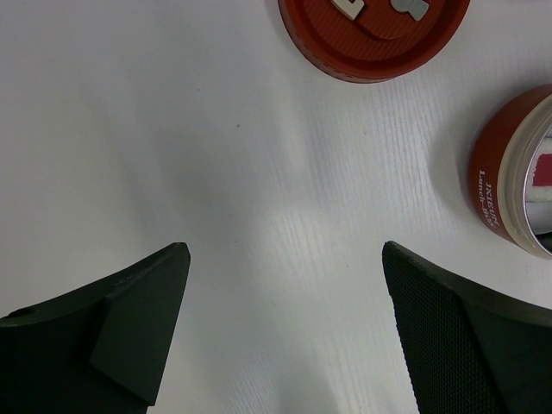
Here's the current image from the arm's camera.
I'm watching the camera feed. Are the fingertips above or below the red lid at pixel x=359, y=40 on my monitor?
below
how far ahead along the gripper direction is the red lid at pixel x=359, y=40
12.7 centimetres
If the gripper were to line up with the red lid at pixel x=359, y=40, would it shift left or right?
right
